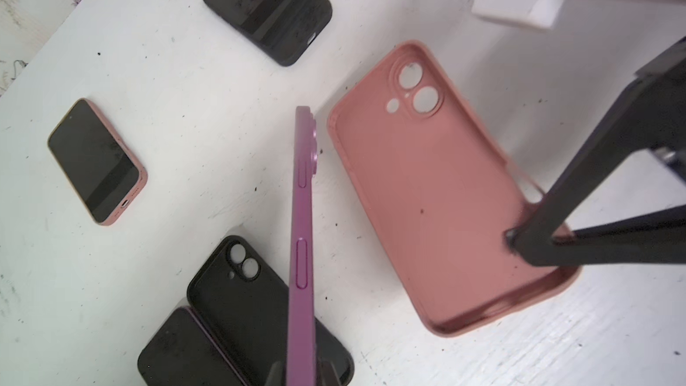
- length estimate for the pink case at (426, 165): 145 mm.
- nearer to lens (the black case at (240, 307) / the pink case at (426, 165)): The pink case.
- sensor-to-purple phone distance: 76 mm.
